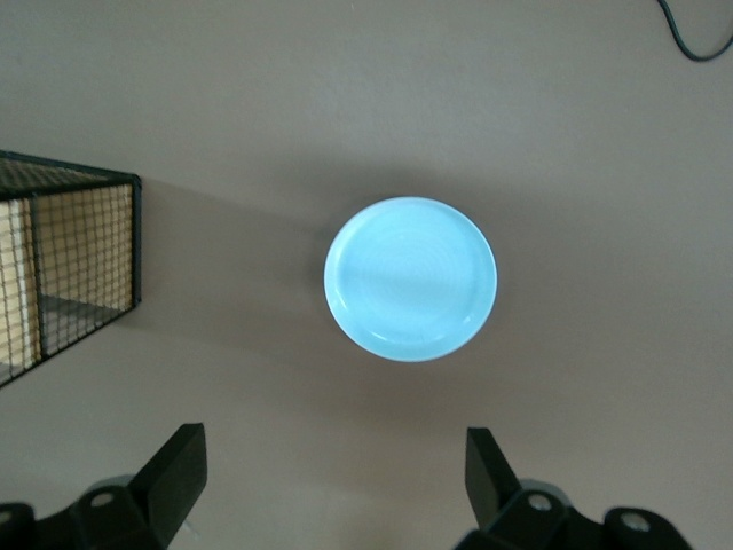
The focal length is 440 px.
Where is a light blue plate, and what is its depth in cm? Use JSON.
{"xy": [410, 268], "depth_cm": 48.8}
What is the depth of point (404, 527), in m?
0.60
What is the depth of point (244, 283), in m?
0.52
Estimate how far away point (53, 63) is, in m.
0.46
